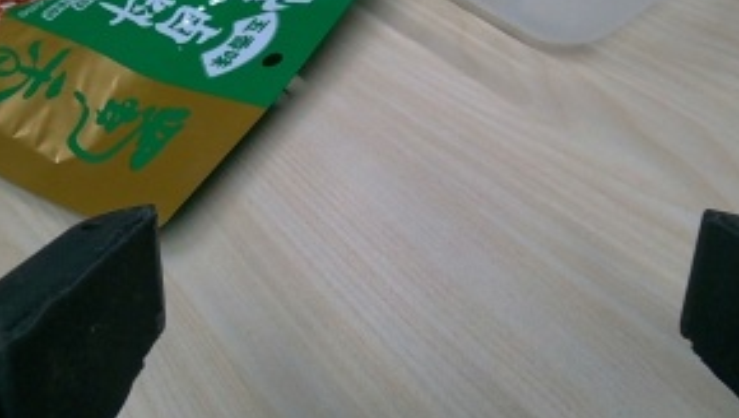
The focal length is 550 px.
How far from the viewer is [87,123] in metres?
0.19

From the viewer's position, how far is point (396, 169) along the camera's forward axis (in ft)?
0.58

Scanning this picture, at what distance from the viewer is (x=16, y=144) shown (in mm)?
187

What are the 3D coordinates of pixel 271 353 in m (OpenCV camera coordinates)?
(-0.025, 0.037, 0.144)

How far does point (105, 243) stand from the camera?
7.2 centimetres

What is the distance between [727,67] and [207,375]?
0.20 metres

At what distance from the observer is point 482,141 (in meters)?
0.18

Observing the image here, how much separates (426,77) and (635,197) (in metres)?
0.08

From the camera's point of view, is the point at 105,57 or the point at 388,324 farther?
the point at 105,57

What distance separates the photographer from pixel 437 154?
181 mm

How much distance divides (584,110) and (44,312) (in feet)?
0.58

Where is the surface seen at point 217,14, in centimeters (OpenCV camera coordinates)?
(-6.2, -8.0, 22.2)

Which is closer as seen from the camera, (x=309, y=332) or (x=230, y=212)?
(x=309, y=332)

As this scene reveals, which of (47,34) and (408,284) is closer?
(408,284)

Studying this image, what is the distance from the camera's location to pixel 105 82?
0.20 m

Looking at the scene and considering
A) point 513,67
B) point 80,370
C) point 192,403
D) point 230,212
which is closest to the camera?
point 80,370

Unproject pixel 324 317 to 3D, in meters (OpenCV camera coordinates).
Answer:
(-0.012, 0.029, 0.149)

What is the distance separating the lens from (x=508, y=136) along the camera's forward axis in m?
0.18

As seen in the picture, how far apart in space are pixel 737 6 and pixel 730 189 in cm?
10.1

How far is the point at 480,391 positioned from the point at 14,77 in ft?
0.65

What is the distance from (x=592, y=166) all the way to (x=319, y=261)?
0.297ft

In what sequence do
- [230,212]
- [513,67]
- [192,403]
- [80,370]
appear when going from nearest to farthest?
[80,370] < [192,403] < [230,212] < [513,67]

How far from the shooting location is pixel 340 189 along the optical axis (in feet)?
0.57
